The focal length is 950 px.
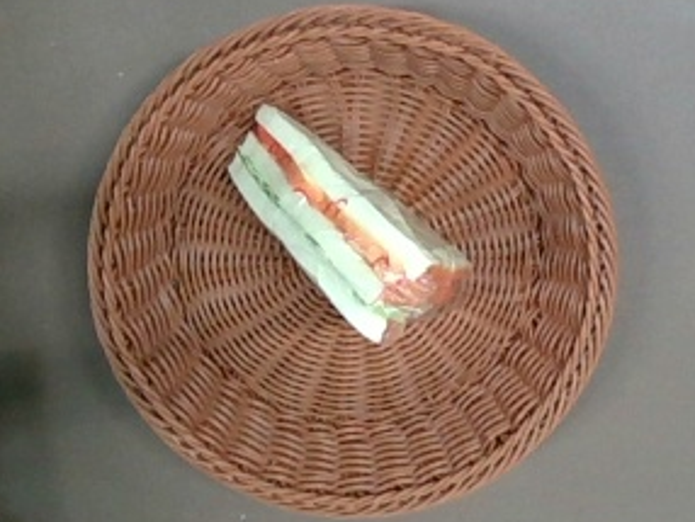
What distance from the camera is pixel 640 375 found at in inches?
23.19

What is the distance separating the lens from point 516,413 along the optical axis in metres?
0.55

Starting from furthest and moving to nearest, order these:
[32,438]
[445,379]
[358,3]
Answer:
[32,438] → [445,379] → [358,3]

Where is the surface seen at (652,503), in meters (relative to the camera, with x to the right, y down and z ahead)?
(0.198, 0.157, 0.611)

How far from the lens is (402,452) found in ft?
1.89

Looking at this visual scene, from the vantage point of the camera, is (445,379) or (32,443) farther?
(32,443)

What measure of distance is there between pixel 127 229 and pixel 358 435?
18.6 cm

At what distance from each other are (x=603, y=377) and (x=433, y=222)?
151 millimetres

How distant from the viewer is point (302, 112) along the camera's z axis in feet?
1.78

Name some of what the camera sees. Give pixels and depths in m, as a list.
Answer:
- round reddish-brown basket (375, 418): 0.589 m
- sandwich (346, 222): 0.471 m

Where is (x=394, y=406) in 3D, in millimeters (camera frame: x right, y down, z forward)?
(30, 88, 588)

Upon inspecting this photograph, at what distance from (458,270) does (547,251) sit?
75mm

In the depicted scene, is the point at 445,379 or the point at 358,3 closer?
the point at 358,3

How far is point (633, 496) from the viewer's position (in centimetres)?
61.0

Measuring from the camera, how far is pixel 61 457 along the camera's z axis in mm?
620

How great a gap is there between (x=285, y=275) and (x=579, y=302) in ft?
0.57

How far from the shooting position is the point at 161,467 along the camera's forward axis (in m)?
0.62

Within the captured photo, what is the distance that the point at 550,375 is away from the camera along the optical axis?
546 mm
